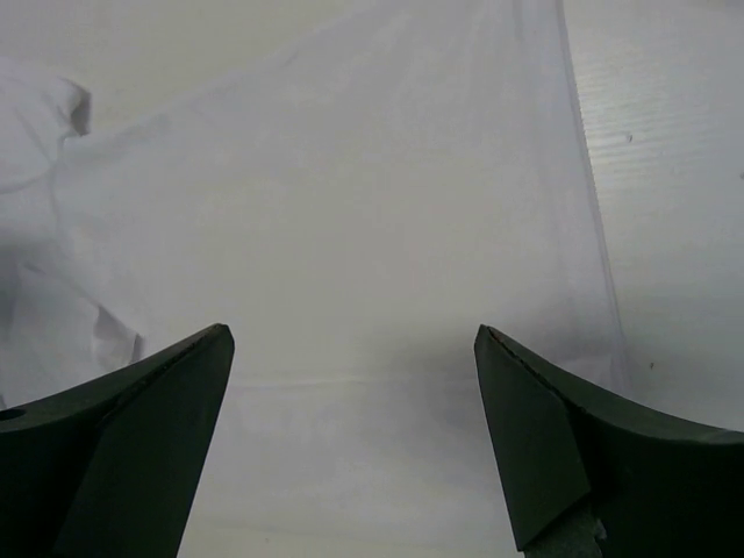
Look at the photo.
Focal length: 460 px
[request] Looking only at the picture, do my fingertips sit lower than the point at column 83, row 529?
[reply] No.
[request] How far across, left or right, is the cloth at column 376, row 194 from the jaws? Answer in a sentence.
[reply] Seen from the wrist camera, the cloth at column 376, row 194 is offset from the fingertips by 0.3 inches right.
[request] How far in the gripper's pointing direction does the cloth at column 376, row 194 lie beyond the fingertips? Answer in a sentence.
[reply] Depth-wise, along the approach, the cloth at column 376, row 194 lies in front of the fingers by 5.3 inches.
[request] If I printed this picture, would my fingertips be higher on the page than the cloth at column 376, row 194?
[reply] No.
